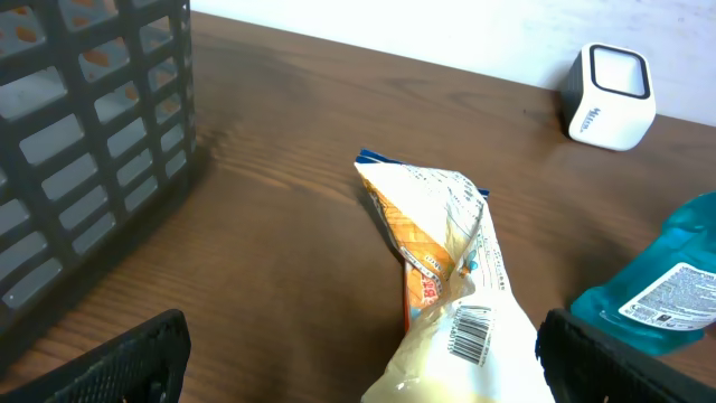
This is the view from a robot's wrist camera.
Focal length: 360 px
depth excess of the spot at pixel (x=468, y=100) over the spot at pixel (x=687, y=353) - 0.221 m.
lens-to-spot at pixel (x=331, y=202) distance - 0.319 m.
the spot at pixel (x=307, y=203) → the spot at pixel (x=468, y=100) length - 0.294 m.
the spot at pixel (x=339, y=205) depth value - 0.318 m.
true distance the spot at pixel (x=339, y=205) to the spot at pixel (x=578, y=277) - 0.212 m.
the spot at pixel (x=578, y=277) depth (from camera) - 0.304 m.
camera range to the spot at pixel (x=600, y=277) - 0.307 m.
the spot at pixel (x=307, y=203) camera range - 0.314 m.
